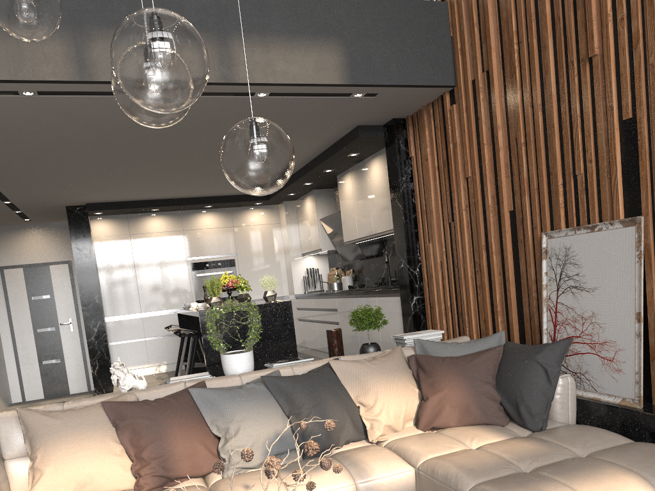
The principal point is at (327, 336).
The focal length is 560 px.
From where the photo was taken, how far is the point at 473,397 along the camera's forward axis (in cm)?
319

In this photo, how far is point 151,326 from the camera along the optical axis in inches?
318

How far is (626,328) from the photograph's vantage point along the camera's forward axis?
2.99 metres

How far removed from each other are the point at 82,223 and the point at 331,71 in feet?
15.8

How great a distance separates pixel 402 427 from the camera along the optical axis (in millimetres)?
3278

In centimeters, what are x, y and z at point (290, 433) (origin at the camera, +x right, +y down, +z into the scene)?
(-20, 53, 306)

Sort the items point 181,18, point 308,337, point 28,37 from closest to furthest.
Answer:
point 181,18, point 28,37, point 308,337

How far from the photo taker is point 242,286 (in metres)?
5.40

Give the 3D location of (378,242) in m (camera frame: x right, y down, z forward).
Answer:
(0.63, -1.16, 6.92)

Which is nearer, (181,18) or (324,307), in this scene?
(181,18)

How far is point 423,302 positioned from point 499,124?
1.75 m

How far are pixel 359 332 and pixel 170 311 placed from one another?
10.6 feet

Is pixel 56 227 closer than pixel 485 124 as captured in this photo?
No

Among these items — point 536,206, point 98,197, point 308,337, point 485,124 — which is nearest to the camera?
point 536,206

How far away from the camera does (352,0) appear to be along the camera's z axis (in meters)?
3.89

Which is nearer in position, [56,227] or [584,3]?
[584,3]

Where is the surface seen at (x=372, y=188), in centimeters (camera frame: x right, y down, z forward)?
(48, -157, 592)

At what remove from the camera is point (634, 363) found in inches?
116

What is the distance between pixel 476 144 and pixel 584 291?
1477 mm

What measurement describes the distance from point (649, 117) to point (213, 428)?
2719mm

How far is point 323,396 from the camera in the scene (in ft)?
10.3

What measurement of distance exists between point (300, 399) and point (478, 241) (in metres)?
1.99

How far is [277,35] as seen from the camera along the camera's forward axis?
3717 mm
